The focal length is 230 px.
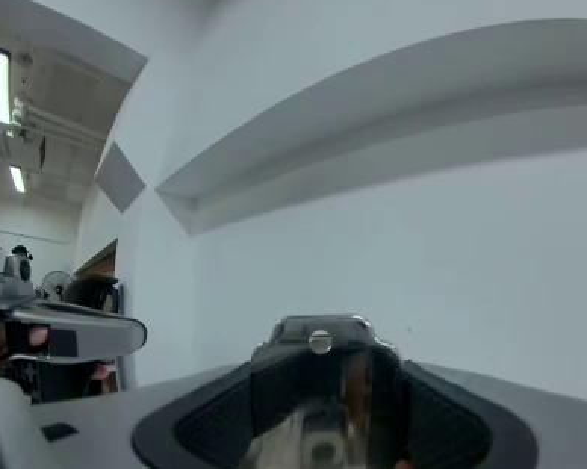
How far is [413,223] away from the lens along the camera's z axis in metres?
0.389

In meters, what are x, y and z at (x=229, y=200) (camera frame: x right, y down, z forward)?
(-0.214, -0.114, 0.758)

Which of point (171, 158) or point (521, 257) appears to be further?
point (171, 158)

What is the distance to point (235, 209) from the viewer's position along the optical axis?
0.729 m

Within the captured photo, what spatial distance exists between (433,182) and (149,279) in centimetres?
86.4

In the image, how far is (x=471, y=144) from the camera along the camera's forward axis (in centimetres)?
34.4

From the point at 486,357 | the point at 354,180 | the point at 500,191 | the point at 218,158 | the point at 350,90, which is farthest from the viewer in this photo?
the point at 218,158

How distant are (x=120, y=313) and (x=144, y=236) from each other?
0.306 metres

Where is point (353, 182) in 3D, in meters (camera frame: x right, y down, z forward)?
(0.130, -0.117, 0.488)

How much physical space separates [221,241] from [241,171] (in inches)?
9.08

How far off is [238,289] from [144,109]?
802mm

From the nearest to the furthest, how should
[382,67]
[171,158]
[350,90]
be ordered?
1. [382,67]
2. [350,90]
3. [171,158]

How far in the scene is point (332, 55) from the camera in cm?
36.8

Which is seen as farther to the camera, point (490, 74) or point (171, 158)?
point (171, 158)

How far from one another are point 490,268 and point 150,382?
3.173ft

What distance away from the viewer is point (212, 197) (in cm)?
83.0

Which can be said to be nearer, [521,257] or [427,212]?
[521,257]

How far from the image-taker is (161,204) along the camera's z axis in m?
0.807

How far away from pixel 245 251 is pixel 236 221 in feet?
0.366

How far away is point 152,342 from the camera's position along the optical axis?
0.665 metres

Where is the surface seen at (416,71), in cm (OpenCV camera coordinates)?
(21.1, -30.0, 33.1)

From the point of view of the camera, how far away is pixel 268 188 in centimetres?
65.2

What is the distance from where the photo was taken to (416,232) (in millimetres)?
383
